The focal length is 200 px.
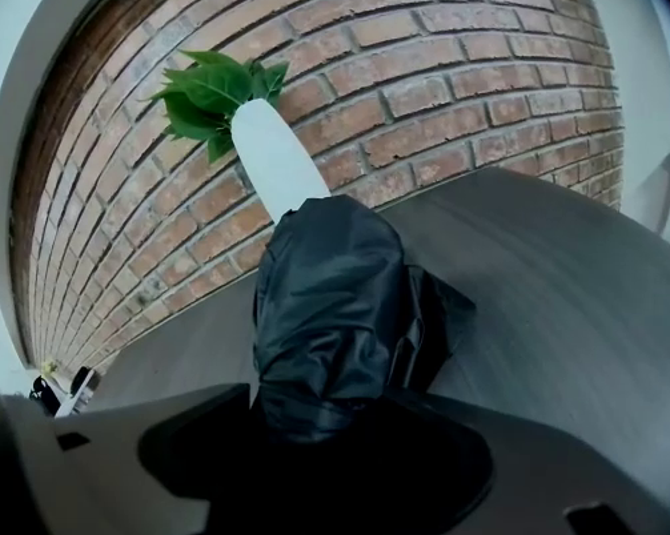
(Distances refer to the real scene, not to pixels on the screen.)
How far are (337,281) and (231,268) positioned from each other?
352mm

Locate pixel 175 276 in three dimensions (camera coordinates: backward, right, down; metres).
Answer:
(-0.368, -0.354, 0.012)

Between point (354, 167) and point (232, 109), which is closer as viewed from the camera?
point (232, 109)

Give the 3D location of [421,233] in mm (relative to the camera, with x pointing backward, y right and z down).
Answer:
(-238, 105, -42)

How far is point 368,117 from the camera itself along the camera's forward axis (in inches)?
10.80

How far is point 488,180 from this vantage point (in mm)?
273

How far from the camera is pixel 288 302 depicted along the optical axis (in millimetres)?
93

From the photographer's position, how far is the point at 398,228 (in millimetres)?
271

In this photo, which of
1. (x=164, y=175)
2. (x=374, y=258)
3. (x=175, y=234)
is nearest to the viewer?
(x=374, y=258)

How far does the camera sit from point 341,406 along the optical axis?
0.252 ft

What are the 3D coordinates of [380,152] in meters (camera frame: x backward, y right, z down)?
(-0.302, 0.074, -0.183)

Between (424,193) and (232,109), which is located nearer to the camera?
(232,109)

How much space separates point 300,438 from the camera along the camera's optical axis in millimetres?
72

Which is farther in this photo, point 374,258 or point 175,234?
point 175,234

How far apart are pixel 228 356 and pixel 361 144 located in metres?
0.354

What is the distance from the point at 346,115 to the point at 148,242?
448 millimetres

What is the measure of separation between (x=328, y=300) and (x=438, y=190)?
31.3 cm

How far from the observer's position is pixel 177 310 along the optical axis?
1.364 ft

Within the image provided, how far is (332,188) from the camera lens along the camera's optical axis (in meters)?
0.324

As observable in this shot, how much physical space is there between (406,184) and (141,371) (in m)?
0.632

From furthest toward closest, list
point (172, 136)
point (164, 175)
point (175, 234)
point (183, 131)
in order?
point (175, 234) > point (164, 175) > point (172, 136) > point (183, 131)

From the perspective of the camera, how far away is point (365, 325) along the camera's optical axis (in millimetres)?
88

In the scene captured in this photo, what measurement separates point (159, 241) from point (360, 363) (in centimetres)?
45.6
